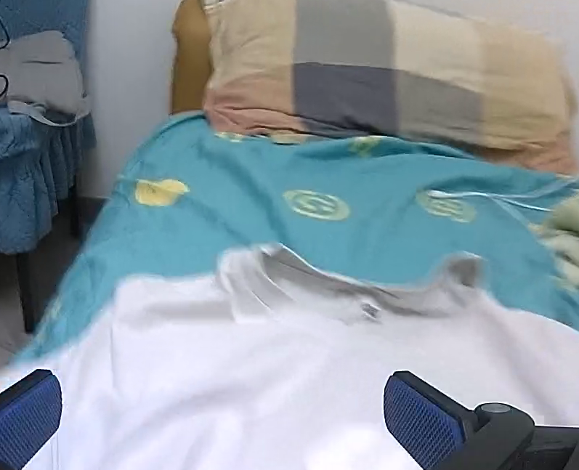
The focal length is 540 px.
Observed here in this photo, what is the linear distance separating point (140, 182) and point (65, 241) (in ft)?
2.070

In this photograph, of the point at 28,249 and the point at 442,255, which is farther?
the point at 28,249

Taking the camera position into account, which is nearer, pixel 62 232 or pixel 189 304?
pixel 189 304

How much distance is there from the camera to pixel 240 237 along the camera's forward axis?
527 mm

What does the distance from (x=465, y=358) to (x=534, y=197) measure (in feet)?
1.521

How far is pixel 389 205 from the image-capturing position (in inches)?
25.23

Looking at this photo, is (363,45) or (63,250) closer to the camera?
(363,45)

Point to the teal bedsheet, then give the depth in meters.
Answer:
(290, 191), 0.635 meters

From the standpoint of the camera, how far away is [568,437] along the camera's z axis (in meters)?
0.088

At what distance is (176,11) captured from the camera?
0.954 m

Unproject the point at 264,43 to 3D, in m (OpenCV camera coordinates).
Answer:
(-0.036, -0.312, 0.849)

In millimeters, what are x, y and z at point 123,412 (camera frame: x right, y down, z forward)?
(-95, 103, 294)

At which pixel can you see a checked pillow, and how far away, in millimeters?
(385, 67), 836 millimeters

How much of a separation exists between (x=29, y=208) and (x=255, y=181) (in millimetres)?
411

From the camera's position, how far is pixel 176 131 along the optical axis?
776mm

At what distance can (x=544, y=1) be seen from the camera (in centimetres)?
102.9

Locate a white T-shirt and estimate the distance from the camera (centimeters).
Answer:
(219,394), 32.4 centimeters

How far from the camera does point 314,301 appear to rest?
0.429 m

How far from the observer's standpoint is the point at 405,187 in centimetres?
68.5

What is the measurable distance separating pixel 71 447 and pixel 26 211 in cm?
61.8
